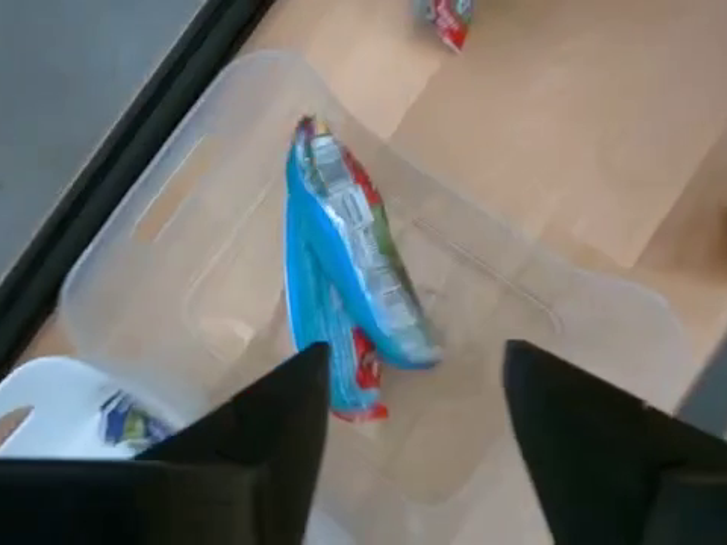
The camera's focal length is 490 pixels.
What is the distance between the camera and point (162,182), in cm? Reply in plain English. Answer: The range from the camera to point (162,182) is 27.0 cm.
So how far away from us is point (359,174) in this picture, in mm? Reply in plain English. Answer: Point (359,174) has a depth from the camera of 217 mm.
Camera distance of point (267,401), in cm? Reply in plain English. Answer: From the viewpoint of this photo, point (267,401) is 7.4 cm away.
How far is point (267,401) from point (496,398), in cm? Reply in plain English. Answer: A string stretched from point (267,401) to point (496,398) would measure 19.8 cm.
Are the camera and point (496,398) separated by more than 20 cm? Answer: yes
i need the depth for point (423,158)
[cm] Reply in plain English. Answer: In this image, the depth of point (423,158) is roughly 26.6 cm.
